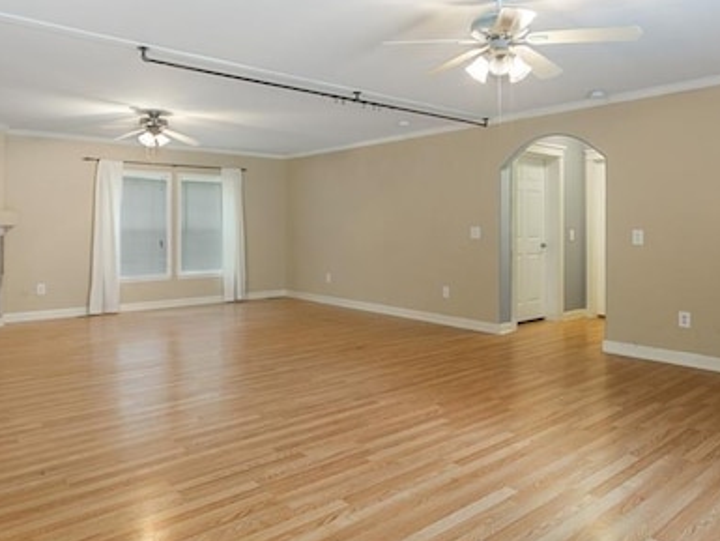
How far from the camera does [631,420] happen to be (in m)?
3.43

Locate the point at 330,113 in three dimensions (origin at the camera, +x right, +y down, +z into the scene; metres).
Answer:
(-0.32, -1.71, 5.94)

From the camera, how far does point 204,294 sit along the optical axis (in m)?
8.86

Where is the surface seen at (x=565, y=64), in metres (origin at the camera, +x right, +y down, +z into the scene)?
(1.57, -1.56, 4.06)

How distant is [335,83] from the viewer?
4686 mm

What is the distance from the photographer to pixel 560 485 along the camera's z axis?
2582 mm

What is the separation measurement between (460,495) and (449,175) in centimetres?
483

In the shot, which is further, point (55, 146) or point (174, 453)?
point (55, 146)

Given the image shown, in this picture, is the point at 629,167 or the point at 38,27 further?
the point at 629,167

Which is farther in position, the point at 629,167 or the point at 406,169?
the point at 406,169

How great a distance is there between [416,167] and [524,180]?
1.43m

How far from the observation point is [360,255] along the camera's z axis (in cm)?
815

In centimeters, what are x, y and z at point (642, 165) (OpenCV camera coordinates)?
(263, -97, 495)

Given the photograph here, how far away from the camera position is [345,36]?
3528 millimetres

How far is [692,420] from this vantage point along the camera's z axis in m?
3.42

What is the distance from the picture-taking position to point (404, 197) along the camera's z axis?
738cm

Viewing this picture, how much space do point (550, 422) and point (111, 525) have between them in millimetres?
2495

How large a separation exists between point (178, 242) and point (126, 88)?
12.7 feet

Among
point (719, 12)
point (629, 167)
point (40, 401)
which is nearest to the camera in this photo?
point (719, 12)

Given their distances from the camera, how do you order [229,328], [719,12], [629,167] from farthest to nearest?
[229,328] > [629,167] > [719,12]

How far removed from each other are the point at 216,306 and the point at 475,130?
15.6ft

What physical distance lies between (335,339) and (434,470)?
3.35 metres

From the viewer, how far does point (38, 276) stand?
7.37 meters
